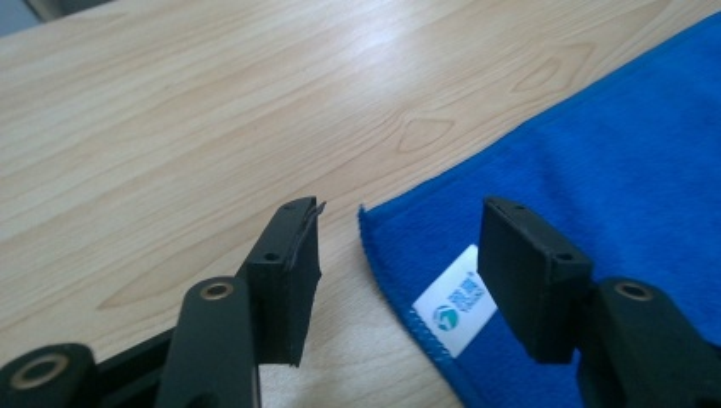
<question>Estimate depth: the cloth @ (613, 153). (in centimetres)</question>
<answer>Maybe 15.8cm.</answer>
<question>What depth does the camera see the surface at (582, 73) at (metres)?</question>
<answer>I'd estimate 0.185m.</answer>
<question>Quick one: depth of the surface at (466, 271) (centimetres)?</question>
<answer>The depth is 13.2cm.</answer>
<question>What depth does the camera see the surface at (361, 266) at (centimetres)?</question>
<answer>13.4cm from the camera.</answer>
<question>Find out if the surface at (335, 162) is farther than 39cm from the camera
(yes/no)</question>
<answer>no</answer>
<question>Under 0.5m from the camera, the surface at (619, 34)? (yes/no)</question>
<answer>yes</answer>
